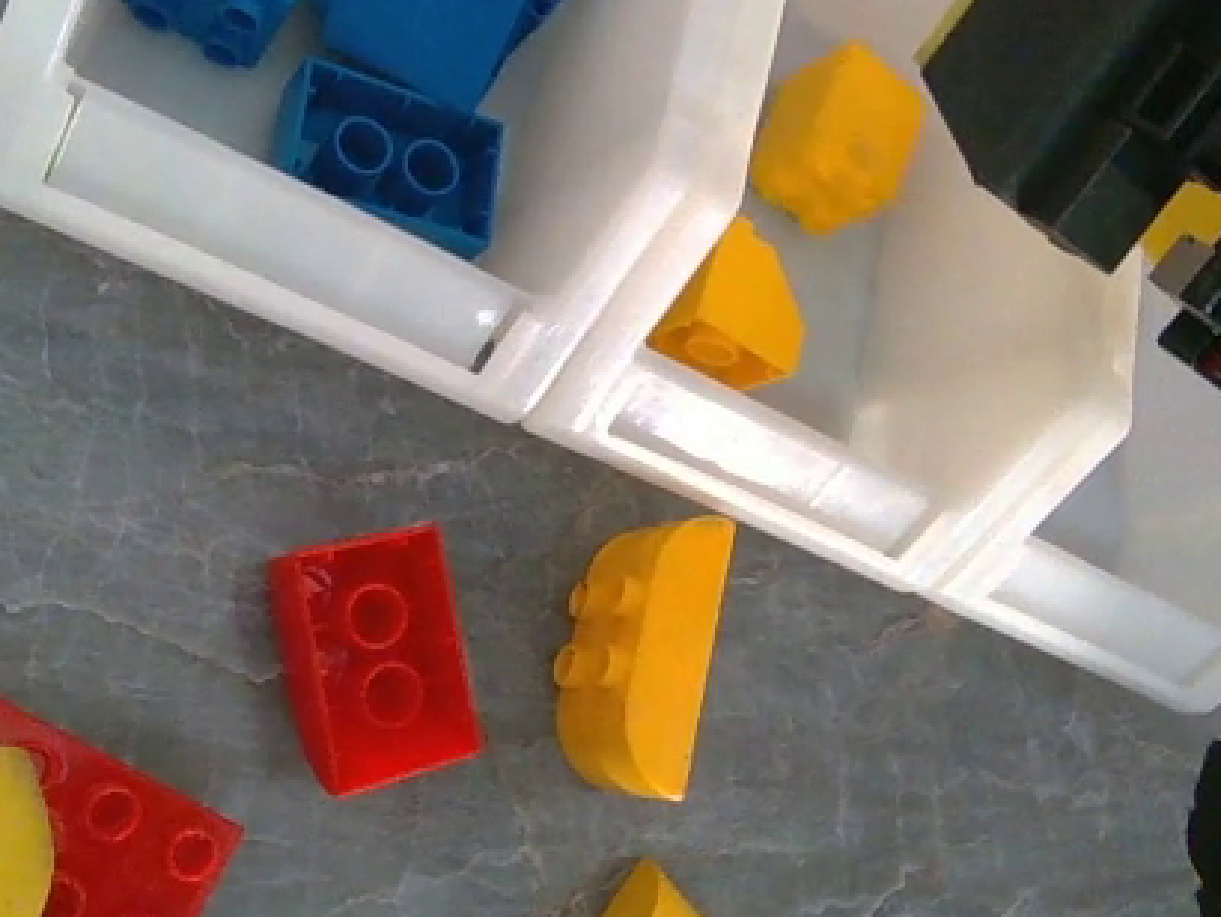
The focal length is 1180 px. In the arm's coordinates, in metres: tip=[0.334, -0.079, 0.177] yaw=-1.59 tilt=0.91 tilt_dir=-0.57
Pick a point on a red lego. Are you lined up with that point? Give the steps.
Red lego: at (373, 659)
Going straight down, the gripper lands at: (145, 752)
Gap right in the picture ≈ 0.038 m
Gap up in the picture ≈ 0.018 m
Picture right, in the arm's axes = (cos(yaw), sin(yaw)) = (cos(-1.59), sin(-1.59)) = (-0.019, -1.000)
Picture up, in the arm's axes = (-sin(yaw), cos(yaw)) = (1.000, -0.019)
Move = gap right * picture right + gap up * picture up = 0.038 * (-0.019, -1.000) + 0.018 * (1.000, -0.019) = (0.017, -0.038) m
Target = tip + move = (0.334, -0.079) + (0.017, -0.038) = (0.351, -0.117) m
Length of the move = sqrt(0.017^2 + (-0.038)^2) = 0.042 m
Lined up (within 0.02 m)? 0.042 >= 0.02, so no
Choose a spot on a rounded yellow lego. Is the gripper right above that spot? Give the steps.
Rounded yellow lego: at (647, 650)
Going straight down, the gripper lands at: (145, 752)
Gap right in the picture ≈ 0.096 m
Gap up in the picture ≈ 0.020 m
Picture right, in the arm's axes = (cos(yaw), sin(yaw)) = (cos(-1.59), sin(-1.59)) = (-0.019, -1.000)
Picture up, in the arm's axes = (-sin(yaw), cos(yaw)) = (1.000, -0.019)
Move = gap right * picture right + gap up * picture up = 0.096 * (-0.019, -1.000) + 0.020 * (1.000, -0.019) = (0.018, -0.096) m
Target = tip + move = (0.334, -0.079) + (0.018, -0.096) = (0.352, -0.175) m
Length of the move = sqrt(0.018^2 + (-0.096)^2) = 0.098 m
Lined up (within 0.02 m)? 0.098 >= 0.02, so no
